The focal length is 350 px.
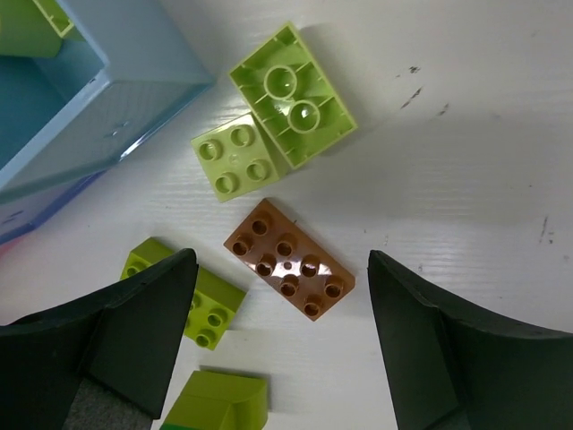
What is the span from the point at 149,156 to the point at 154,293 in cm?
9.8

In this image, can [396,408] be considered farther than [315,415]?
No

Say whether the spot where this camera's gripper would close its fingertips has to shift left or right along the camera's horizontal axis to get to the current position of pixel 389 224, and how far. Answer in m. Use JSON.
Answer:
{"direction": "right", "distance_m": 0.052}

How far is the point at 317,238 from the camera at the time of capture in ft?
0.589

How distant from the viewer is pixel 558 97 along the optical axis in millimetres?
140

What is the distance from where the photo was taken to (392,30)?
0.469 feet

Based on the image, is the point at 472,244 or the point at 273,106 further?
the point at 472,244

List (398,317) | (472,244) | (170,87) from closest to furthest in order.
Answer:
(398,317), (170,87), (472,244)

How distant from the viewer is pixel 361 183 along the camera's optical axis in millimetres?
166

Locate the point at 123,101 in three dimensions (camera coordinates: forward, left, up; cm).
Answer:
(11.6, 5.7, 3.7)

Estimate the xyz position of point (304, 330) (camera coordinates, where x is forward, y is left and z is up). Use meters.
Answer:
(0.200, -0.006, -0.067)

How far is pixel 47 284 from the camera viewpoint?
22.4 centimetres

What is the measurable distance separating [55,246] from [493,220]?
24.4 cm

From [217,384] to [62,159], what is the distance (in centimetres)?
15.2

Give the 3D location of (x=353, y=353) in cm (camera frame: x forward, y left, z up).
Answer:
(19.9, -3.3, -8.0)

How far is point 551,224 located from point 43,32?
9.62 inches

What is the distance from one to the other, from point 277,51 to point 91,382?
0.404ft

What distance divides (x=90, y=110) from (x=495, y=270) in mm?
180

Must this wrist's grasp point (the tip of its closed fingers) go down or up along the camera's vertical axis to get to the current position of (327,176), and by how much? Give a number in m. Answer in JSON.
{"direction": "up", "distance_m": 0.036}

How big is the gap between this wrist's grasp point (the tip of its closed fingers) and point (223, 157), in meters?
0.050

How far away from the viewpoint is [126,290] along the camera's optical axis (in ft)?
0.316

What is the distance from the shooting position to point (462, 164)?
6.11 inches

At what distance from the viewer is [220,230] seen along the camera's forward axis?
0.188 m

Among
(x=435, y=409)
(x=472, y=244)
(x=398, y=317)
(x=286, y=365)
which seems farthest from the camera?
(x=286, y=365)

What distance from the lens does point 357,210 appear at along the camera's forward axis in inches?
6.72

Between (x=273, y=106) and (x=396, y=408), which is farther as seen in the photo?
(x=273, y=106)

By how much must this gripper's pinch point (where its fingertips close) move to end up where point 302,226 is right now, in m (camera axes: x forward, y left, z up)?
(0.030, -0.010, 0.012)
